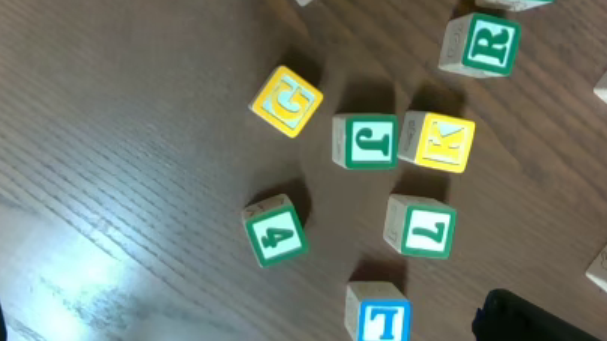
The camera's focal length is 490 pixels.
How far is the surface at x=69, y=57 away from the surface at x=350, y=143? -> 17.2 centimeters
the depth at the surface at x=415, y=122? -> 29.3 centimeters
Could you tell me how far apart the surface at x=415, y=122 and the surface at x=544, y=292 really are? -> 15.1 centimeters
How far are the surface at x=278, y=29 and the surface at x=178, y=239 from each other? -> 14.3 centimeters
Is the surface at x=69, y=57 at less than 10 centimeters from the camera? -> No
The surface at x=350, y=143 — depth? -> 27.7 centimeters
